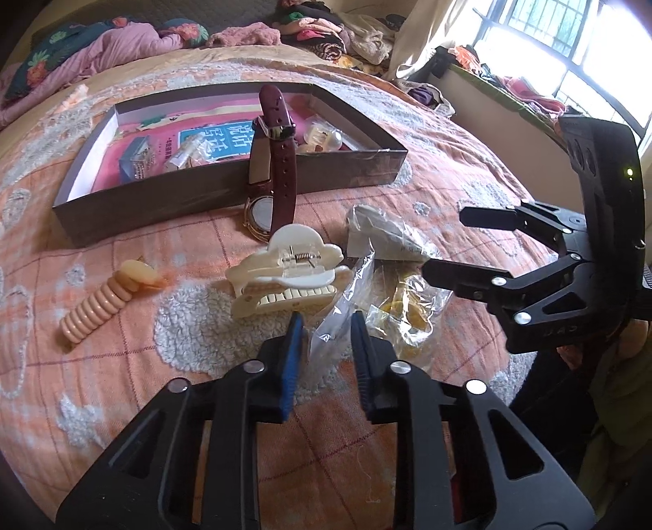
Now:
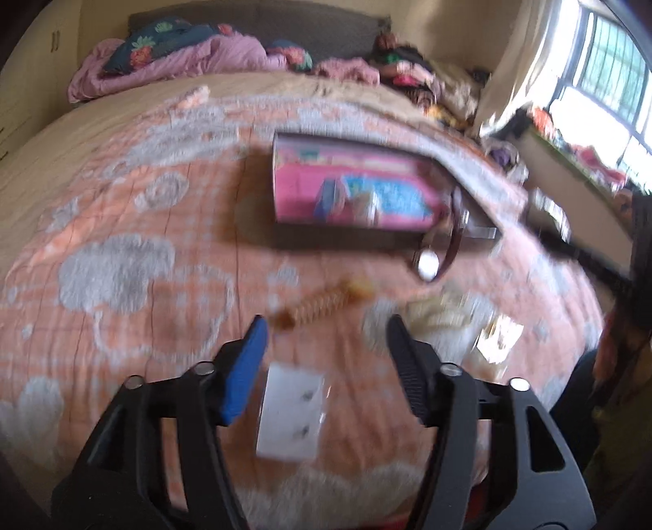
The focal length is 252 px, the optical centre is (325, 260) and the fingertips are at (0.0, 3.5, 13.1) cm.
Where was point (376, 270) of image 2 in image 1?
[184, 241]
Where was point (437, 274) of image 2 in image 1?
[276, 223]
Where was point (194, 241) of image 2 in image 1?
[18, 259]
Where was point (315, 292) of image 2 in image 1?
[93, 292]
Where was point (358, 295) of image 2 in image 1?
[141, 283]
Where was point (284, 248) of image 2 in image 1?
[85, 242]
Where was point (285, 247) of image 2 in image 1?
[86, 241]
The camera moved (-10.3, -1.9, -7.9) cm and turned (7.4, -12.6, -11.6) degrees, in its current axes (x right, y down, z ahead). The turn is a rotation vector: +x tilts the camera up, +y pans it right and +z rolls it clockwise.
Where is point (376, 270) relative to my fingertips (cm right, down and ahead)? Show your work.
Match in image 1: (184, 241)
Lens distortion: too large to triangulate
Depth: about 24.0 cm
Right of the camera = (x - centre x) * depth / focal length = (376 - 325) * 24.0 / 252 = 4.9 cm
Down from the camera = (y - centre y) * depth / focal length = (270 - 260) * 24.0 / 252 = 1.0 cm
Offset = (right, down, depth) - fingertips = (4.9, 1.0, 24.0) - (0.0, 3.5, 13.1) = (4.9, -2.5, 10.9) cm
Would the fingertips close on that exact spot? no
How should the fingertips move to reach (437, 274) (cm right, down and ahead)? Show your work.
Match in image 1: (276, 223)
Lens distortion: too large to triangulate
Depth: about 23.2 cm
Right of the camera: about 11.1 cm
Down from the camera: about 1.5 cm
Offset = (right, down, depth) - fingertips = (11.1, 1.5, 23.2) - (0.0, 3.5, 13.1) = (11.1, -2.0, 10.1) cm
Would the fingertips close on that exact spot? no
